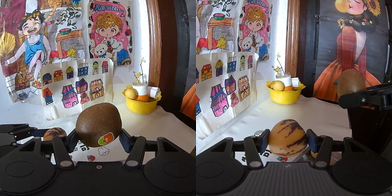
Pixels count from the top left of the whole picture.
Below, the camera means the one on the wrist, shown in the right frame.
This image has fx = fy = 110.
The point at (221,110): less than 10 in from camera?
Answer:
no
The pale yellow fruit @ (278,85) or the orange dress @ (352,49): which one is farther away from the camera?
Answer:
the orange dress
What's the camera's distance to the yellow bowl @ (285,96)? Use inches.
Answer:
22.2 in
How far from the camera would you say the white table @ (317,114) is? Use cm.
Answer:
54.8 cm
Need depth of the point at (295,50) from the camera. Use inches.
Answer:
25.1 in
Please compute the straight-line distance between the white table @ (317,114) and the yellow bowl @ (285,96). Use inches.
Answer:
7.2 in
